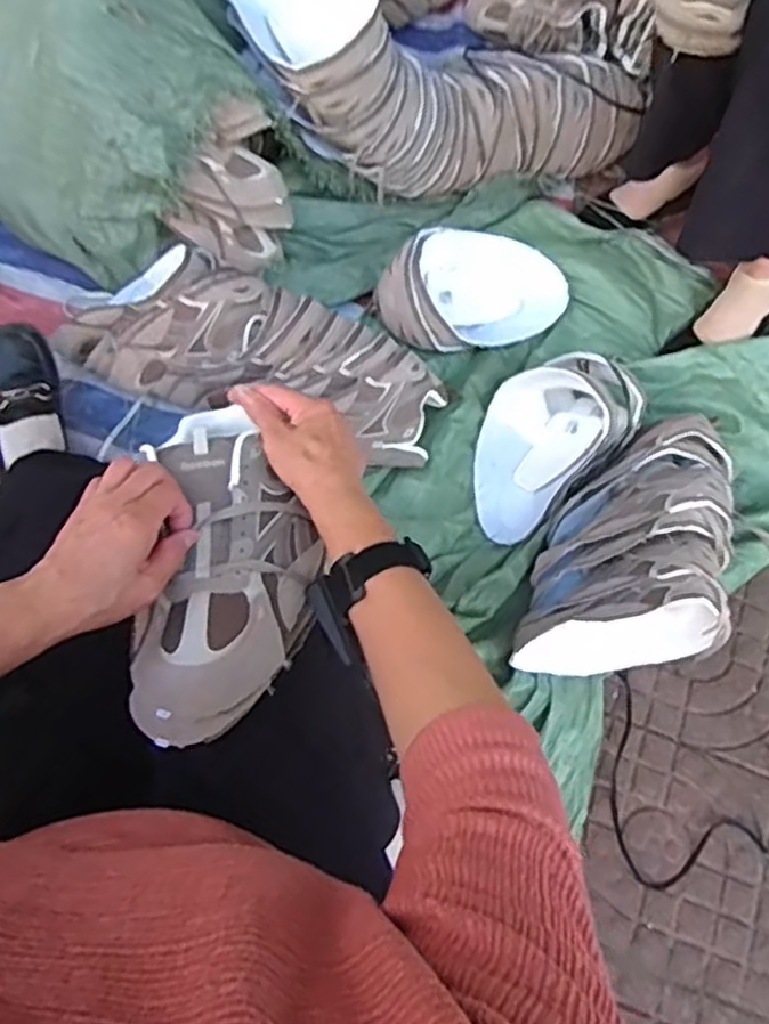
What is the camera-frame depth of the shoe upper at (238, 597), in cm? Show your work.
Opposite edges: (233, 404), (216, 740)
True span across the line of sight ≈ 24.5 cm
Apparent span = √((233 − 216)² + (740 − 404)²) = 336 px
Focal length ≈ 780 px
Distance from the camera = focal length × true span ÷ apparent span = 780 × 24.5 ÷ 336 = 56.9 cm
